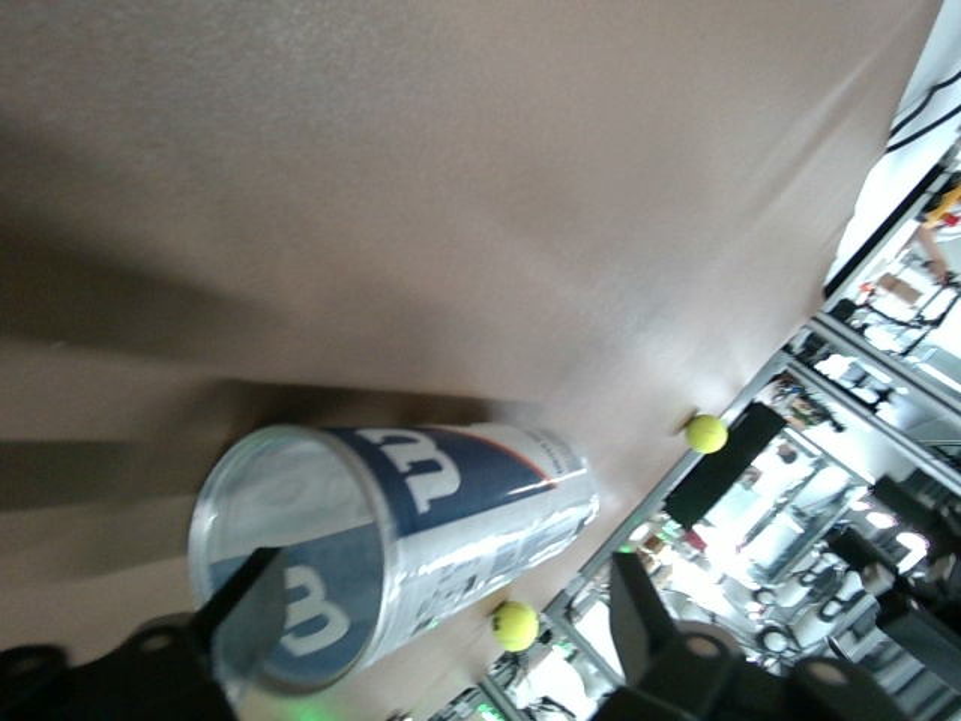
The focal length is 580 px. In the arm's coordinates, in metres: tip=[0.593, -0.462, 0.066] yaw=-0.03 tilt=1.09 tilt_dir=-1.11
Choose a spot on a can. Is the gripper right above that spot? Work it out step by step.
Can: pixel (401, 524)
Where the gripper would land: (428, 563)
Error right in the picture ≈ 0.001 m
Error up in the picture ≈ 0.014 m
Picture right, in the arm's axes = (cos(yaw), sin(yaw)) = (cos(-0.03), sin(-0.03)) = (1.000, -0.030)
Picture up, in the arm's axes = (-sin(yaw), cos(yaw)) = (0.030, 1.000)
Move = error right * picture right + error up * picture up = 0.001 * (1.000, -0.030) + 0.014 * (0.030, 1.000) = (0.001, 0.014) m
Goal = tip + move = (0.593, -0.462) + (0.001, 0.014) = (0.594, -0.448) m
Length of the move = sqrt(0.001^2 + 0.014^2) = 0.014 m
Lined up (within 0.02 m)? 0.014 < 0.02, so yes
